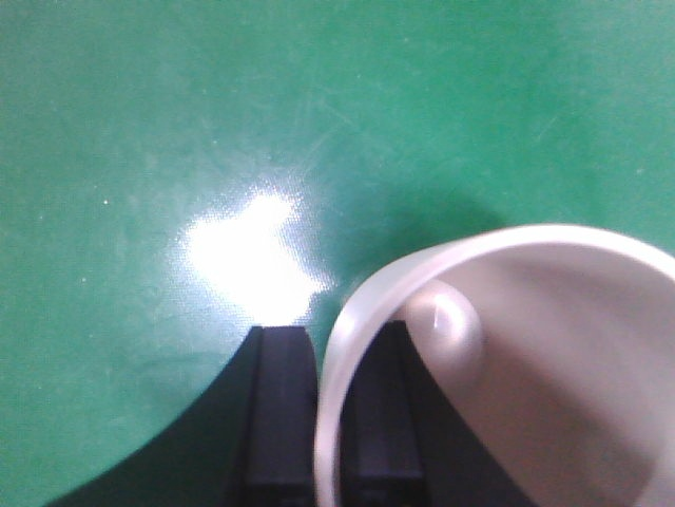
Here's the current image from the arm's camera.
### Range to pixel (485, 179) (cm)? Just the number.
19.5

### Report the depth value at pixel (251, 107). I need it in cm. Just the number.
20.2

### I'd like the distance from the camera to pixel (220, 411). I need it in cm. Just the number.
8.1

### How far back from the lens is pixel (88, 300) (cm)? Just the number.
19.9

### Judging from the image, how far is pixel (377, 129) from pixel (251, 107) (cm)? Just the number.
4.9

